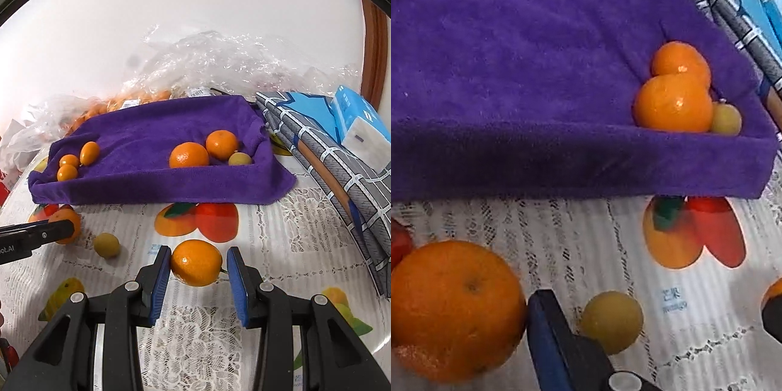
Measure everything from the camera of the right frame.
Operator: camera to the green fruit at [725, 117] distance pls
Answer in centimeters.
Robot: It's roughly 26 cm from the lens.
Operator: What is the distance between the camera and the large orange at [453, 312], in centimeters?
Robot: Roughly 10 cm.
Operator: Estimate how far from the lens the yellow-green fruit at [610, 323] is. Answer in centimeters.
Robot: Maybe 15 cm.
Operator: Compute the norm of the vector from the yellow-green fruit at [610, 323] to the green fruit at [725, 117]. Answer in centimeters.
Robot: I get 16 cm.
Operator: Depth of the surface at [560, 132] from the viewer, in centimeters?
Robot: The surface at [560, 132] sits about 16 cm away.
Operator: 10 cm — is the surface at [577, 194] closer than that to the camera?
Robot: no
